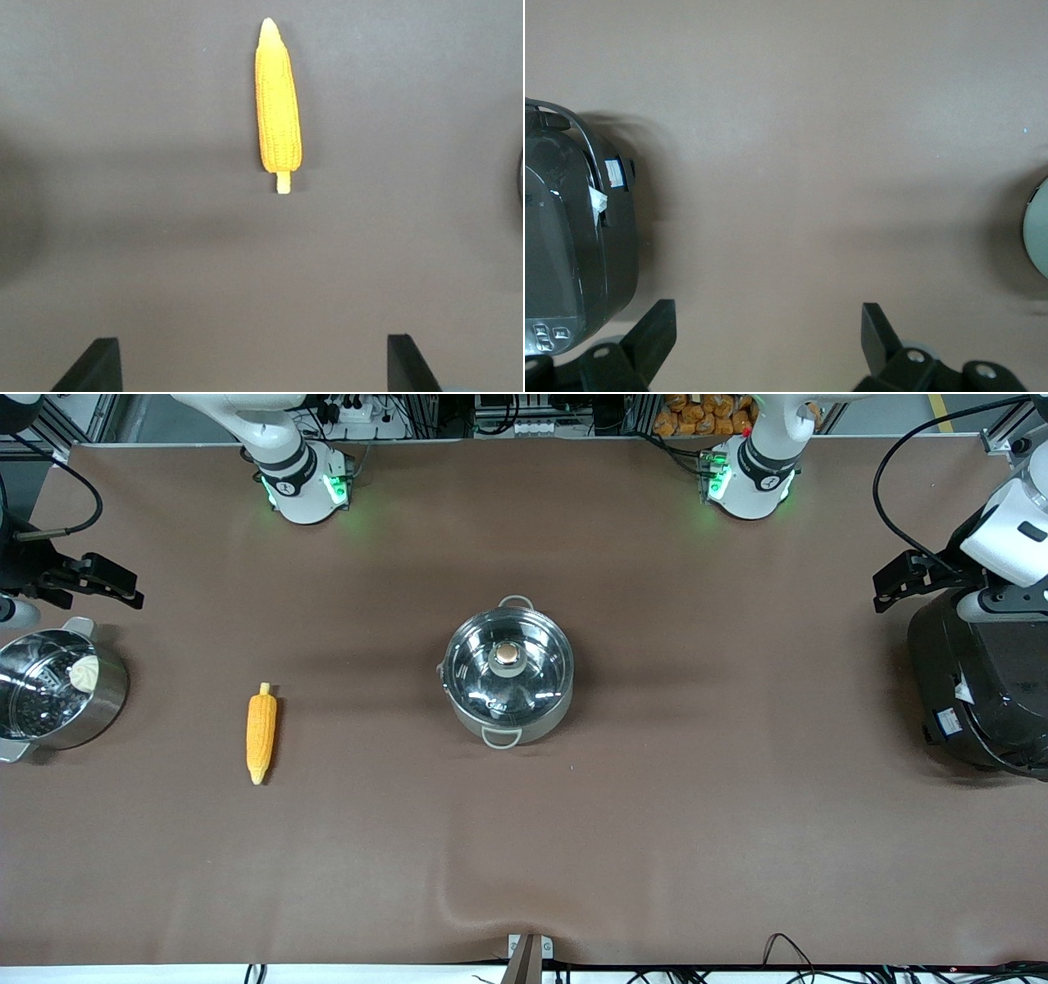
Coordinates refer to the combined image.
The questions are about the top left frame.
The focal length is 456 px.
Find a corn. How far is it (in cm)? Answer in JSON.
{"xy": [277, 112], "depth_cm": 52.8}
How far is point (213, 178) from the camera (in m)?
0.591
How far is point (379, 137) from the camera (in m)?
0.579
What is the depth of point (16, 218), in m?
0.603
